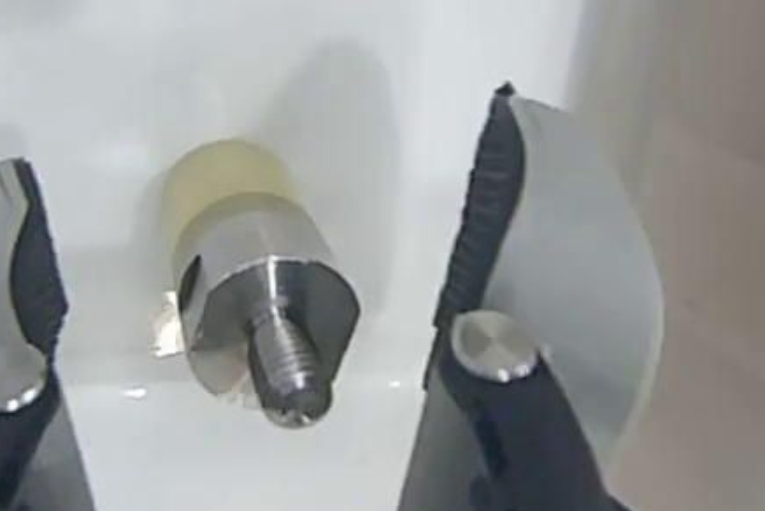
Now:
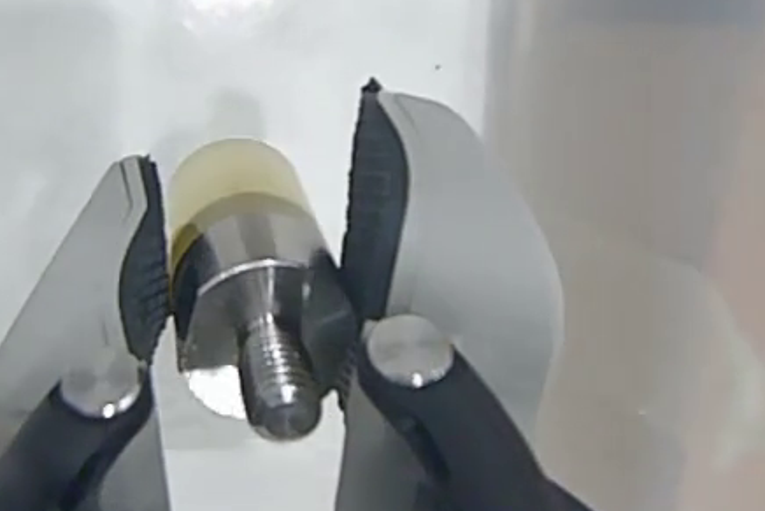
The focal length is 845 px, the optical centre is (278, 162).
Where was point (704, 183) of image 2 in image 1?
out of view
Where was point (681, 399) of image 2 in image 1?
out of view
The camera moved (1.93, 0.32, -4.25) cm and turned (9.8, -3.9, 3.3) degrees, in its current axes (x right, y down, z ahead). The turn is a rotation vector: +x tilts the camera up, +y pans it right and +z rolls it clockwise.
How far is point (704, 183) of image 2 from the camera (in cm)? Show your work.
Match in image 1: out of view, so can't triangulate
Depth by eye ~ 13.3 cm
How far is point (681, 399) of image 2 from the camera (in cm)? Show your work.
Match in image 1: out of view, so can't triangulate
Depth by eye ~ 13.9 cm
